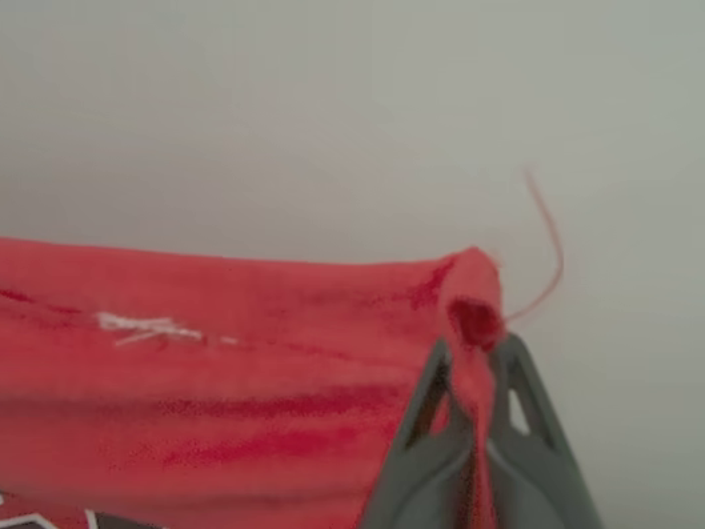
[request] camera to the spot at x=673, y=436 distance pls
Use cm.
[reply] Around 27.9cm.
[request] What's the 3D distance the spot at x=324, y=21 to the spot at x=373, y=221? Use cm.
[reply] It's about 7.5cm.
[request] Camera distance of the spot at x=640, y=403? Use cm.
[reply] The spot at x=640, y=403 sits about 27.4cm away.
